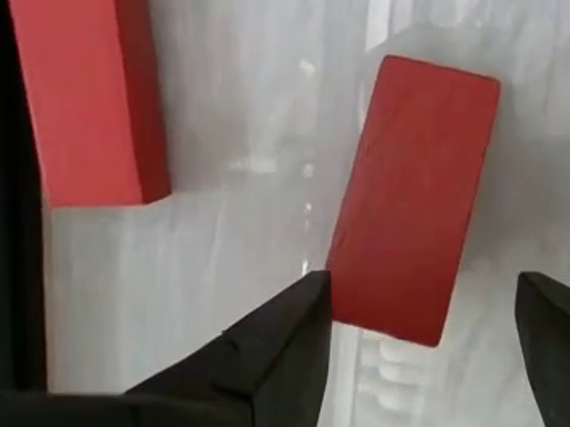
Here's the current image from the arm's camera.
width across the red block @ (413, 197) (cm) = 2.8
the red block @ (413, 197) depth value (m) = 0.114
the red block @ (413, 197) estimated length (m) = 0.059
